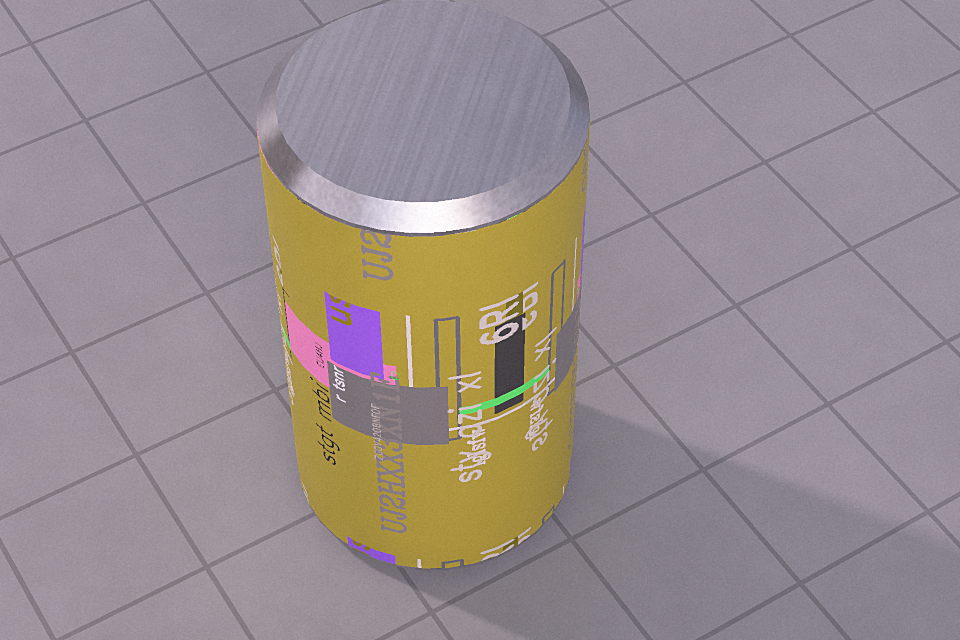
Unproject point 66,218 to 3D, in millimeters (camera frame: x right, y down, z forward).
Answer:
(-112, -28, 534)

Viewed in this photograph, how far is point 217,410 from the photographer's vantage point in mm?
491

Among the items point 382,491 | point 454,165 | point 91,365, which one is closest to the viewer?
point 454,165

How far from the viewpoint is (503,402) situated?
1.358 ft

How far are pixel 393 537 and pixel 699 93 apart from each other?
0.605ft

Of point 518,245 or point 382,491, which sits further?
point 382,491

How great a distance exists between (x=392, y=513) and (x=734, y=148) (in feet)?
0.558

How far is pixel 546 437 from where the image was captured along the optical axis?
0.437 m

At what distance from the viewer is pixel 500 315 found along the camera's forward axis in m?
0.392

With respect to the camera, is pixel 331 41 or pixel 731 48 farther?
pixel 731 48

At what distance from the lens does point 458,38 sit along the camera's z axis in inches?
15.67

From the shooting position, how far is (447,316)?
38.7 cm

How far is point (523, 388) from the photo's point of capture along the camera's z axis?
1.361 ft

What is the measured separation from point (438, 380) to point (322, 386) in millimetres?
29

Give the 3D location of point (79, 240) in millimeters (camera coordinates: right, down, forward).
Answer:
(-108, -21, 529)

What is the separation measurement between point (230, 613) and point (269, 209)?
10.7cm

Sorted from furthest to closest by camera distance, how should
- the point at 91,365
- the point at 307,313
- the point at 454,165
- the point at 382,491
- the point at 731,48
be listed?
the point at 731,48 > the point at 91,365 > the point at 382,491 > the point at 307,313 > the point at 454,165

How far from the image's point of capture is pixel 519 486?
0.441m

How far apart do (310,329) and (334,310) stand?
0.046 ft

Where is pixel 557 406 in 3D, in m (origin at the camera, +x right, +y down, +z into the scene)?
(0.017, 0.019, 0.434)

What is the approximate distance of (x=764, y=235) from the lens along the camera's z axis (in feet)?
1.736

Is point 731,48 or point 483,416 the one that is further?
point 731,48

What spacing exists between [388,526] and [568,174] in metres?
0.106
